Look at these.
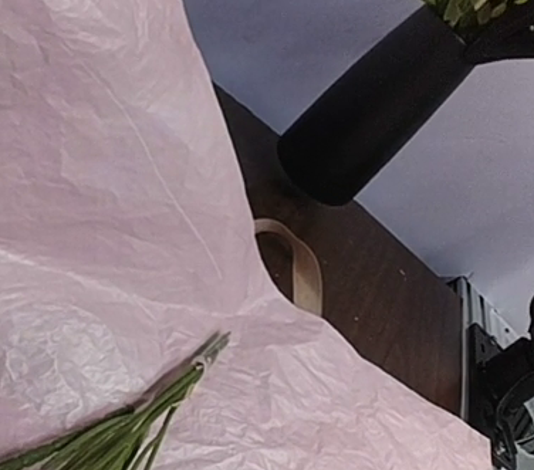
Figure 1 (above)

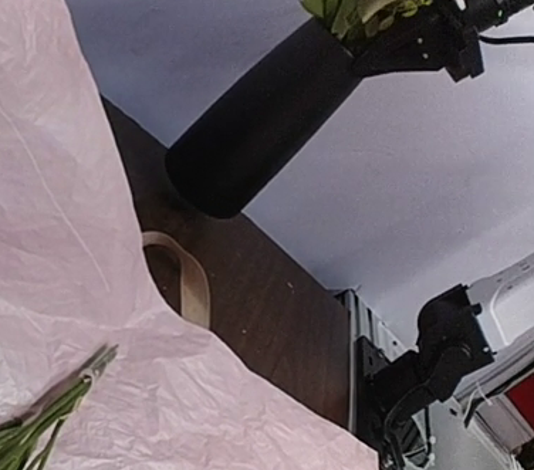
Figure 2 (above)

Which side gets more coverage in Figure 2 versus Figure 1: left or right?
Right
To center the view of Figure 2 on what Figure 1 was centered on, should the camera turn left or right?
Left
